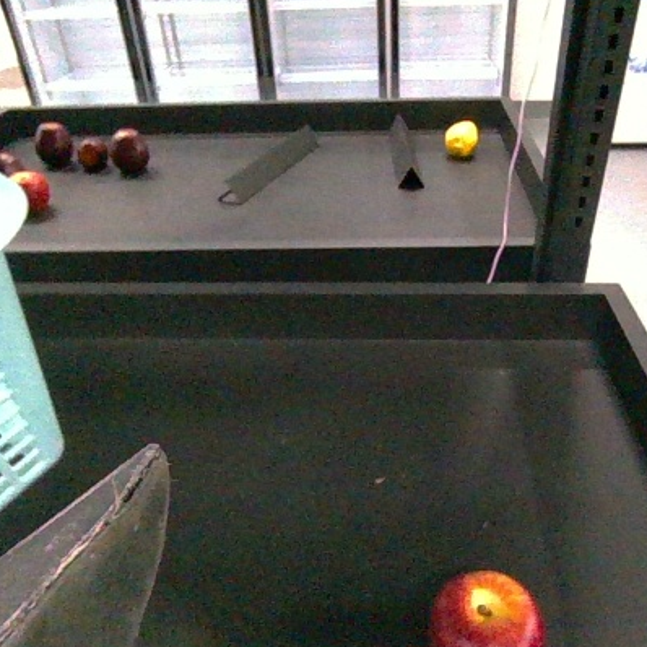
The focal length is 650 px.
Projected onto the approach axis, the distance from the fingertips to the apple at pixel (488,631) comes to 7.9 in.
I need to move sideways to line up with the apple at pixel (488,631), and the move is 2.5 in to the right.
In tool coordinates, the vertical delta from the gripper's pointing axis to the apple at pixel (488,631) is 12.9 in down.
